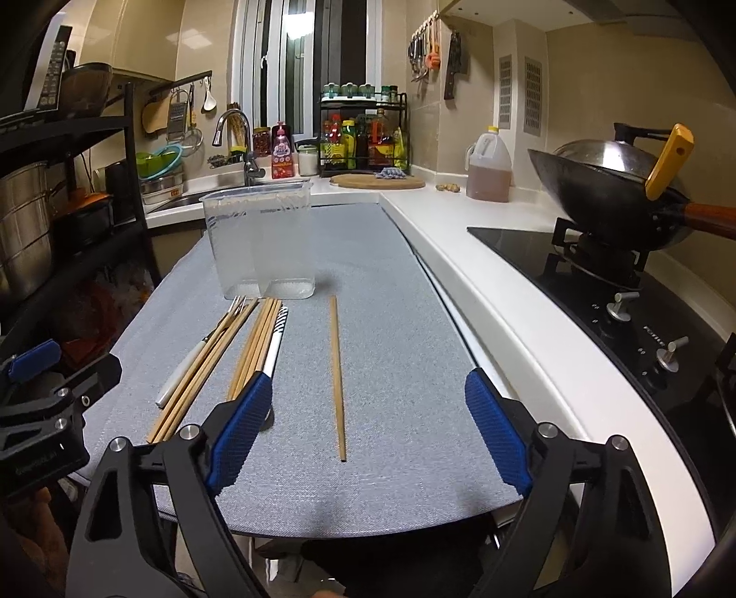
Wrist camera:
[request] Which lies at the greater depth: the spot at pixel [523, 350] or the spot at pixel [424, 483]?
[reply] The spot at pixel [523, 350]
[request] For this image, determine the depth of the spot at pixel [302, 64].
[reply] 102.9 centimetres
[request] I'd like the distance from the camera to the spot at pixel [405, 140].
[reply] 108.9 centimetres
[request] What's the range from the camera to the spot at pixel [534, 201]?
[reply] 83.3 centimetres
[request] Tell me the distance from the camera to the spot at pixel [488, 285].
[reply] 31.1 centimetres
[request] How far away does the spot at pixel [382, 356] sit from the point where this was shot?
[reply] 28.9 centimetres
